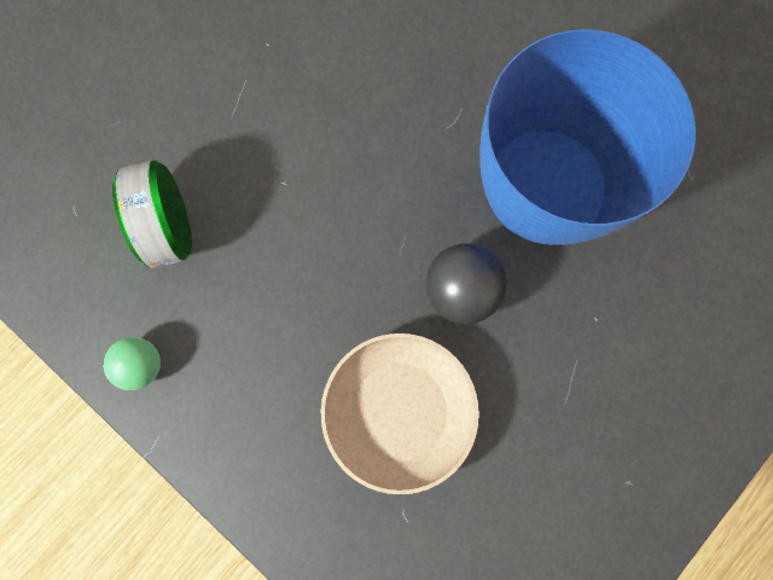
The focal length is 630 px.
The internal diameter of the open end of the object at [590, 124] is 14.4cm.
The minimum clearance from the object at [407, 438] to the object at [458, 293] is 2.2cm.
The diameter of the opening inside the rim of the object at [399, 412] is 12.0cm.
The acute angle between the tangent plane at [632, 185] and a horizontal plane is 78°.
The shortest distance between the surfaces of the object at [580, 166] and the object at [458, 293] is 2.6cm.
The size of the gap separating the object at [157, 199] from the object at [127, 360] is 5.8cm.
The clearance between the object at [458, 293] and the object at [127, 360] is 22.8cm.
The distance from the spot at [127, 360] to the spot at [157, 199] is 13.0cm.
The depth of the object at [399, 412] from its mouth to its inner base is 2.7cm.
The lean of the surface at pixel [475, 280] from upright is 81°.
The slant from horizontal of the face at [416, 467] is 32°.
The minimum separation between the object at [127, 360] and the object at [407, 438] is 13.9cm.
